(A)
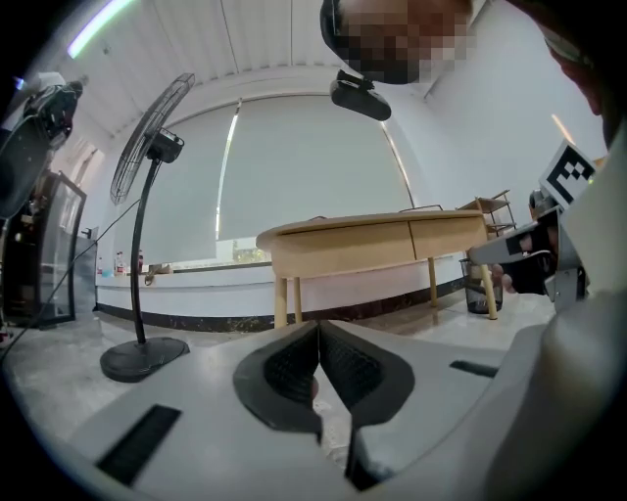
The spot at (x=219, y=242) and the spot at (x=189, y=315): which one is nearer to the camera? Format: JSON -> {"answer": "spot at (x=189, y=315)"}
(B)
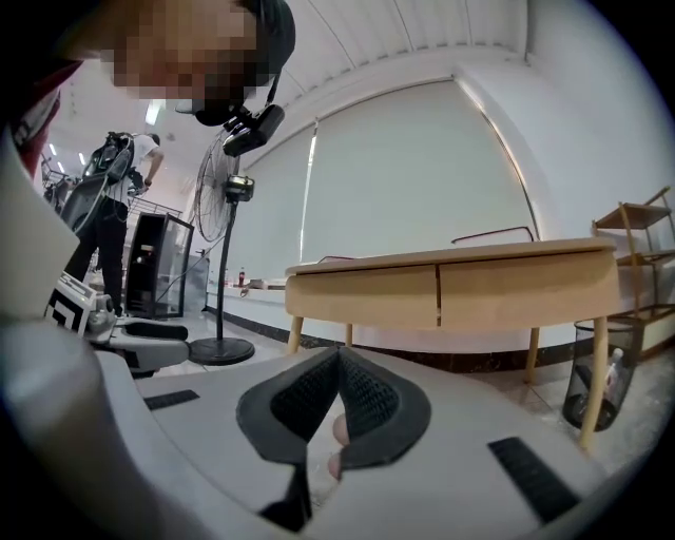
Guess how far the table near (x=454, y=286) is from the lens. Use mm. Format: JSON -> {"answer_mm": 236}
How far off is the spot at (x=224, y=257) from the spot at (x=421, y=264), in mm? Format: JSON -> {"answer_mm": 1008}
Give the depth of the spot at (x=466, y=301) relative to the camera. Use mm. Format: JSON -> {"answer_mm": 221}
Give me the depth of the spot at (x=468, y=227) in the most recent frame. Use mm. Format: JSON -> {"answer_mm": 788}
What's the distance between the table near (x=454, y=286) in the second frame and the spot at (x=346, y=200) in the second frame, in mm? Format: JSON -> {"answer_mm": 1155}
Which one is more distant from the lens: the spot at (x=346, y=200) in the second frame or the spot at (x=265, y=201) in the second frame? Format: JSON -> {"answer": "spot at (x=265, y=201) in the second frame"}
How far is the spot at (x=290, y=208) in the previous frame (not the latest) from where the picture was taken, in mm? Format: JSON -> {"answer_mm": 1112}
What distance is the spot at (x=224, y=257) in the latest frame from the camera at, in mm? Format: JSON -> {"answer_mm": 815}
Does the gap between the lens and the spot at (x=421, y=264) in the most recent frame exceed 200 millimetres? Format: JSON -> {"answer": true}
